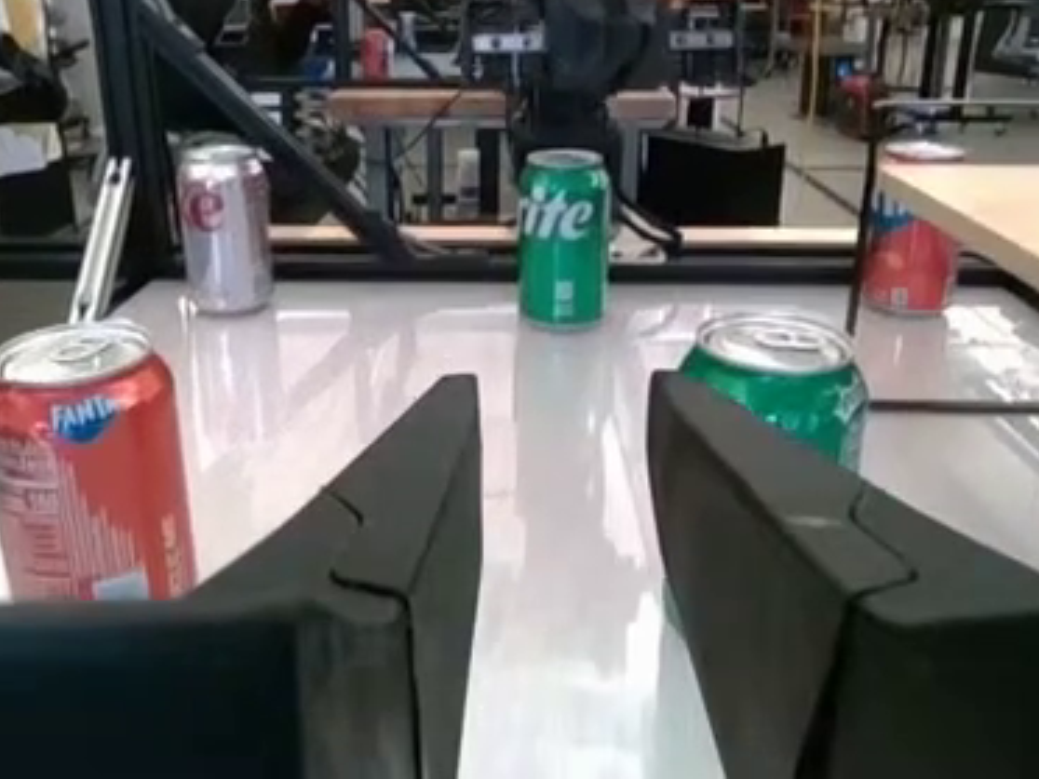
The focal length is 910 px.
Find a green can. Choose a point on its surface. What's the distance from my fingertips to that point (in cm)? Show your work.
Where the fingertips would meet: at (568, 429), depth: about 10.9 cm
Green can: at (568, 194), depth: about 62.6 cm
Forward = object depth - fingertip depth = 62.6 - 10.9 = 51.7 cm
Right of the fingertips: about 5.0 cm
Down from the fingertips: about -7.4 cm
Straight-line distance = sqrt(forward^2 + right^2 + down^2) = sqrt(51.7^2 + 5.0^2 + (-7.4)^2) = 52.5 cm
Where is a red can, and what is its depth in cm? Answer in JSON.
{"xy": [76, 417], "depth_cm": 28.6}
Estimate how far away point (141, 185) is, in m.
0.761
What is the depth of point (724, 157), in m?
2.658
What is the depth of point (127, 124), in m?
0.744
